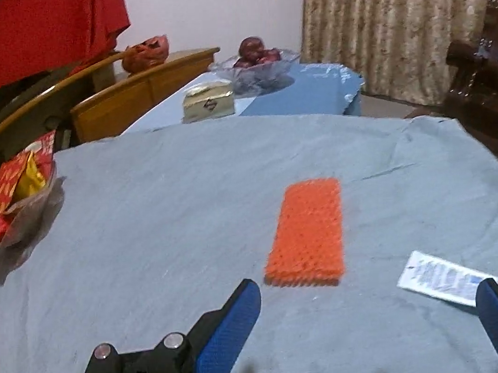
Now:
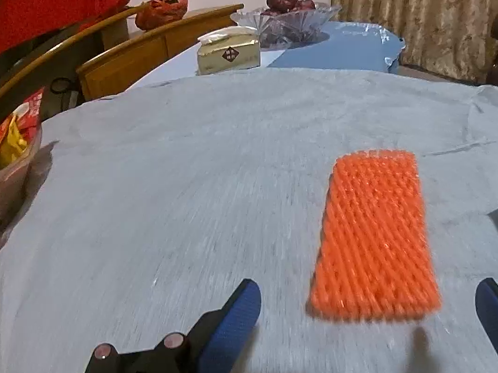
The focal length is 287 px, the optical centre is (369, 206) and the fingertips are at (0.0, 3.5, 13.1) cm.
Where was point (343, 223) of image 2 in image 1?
[287, 229]
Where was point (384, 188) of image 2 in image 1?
[315, 204]
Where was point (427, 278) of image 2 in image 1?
[337, 257]
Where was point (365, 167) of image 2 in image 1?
[304, 191]
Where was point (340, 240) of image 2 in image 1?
[284, 239]
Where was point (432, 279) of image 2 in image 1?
[340, 258]
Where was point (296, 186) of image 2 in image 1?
[259, 208]
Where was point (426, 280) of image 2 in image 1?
[336, 258]
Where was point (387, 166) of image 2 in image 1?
[319, 189]
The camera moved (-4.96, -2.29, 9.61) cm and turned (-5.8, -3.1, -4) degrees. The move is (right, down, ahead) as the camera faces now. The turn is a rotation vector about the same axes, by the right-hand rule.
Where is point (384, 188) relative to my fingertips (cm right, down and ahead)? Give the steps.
In image 1: (315, 204)
Lens distortion: small
Without the rotation = (315, 204) rotated by (5.8, 3.1, 4) degrees = (332, 172)
Shift in x = 332 - 384 = -52 px
Pixels from centre = 332 - 369 = -37 px
Depth = (focal length * move right - pixels from centre * move ahead) / shift = (287 * (-4.96) - (-37) * 9.61) / (-52) = (-1423.52 - (-355.57)) / (-52) = -1067.95 / (-52) = 20.5 cm
Right of the camera = (x - centre x) * depth / focal length = (384 - 369) * 20.5 / 287 = 1.1 cm
Down from the camera = (y - centre y) * depth / focal length = (188 - 206) * 20.5 / 287 = -1.3 cm
From the fingertips = (right, down, depth) - fingertips = (1.1, -1.3, 20.5) - (0.0, 3.5, 13.1) = (1.1, -4.8, 7.4) cm
Between the fingers? no
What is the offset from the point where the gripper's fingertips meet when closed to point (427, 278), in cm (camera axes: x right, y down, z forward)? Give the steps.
In image 1: (337, 257)
Lens distortion: small
Without the rotation = (337, 257) rotated by (5.8, 3.1, 4) degrees = (351, 226)
Shift in x = 351 - 427 = -76 px
Pixels from centre = 351 - 369 = -18 px
Depth = (focal length * move right - pixels from centre * move ahead) / shift = (287 * (-4.96) - (-18) * 9.61) / (-76) = (-1423.52 - (-172.98)) / (-76) = -1250.54 / (-76) = 16.5 cm
Right of the camera ≈ 3.5 cm
Down from the camera ≈ 4.2 cm
From the fingertips = (right, down, depth) - fingertips = (3.5, 4.2, 16.5) - (0.0, 3.5, 13.1) = (3.5, 0.7, 3.4) cm
Between the fingers? no
